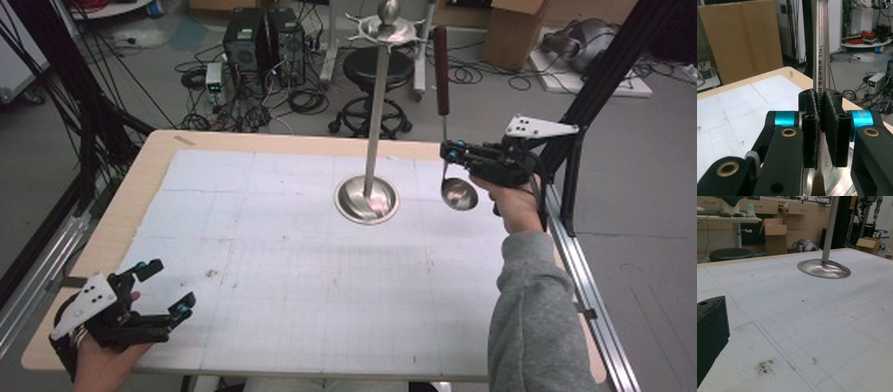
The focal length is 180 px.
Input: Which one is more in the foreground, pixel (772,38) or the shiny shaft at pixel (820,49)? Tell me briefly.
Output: It's the shiny shaft at pixel (820,49).
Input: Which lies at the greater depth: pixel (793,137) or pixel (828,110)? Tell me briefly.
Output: Pixel (828,110) is farther.
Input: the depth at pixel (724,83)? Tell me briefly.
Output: Its depth is about 2.05 metres.
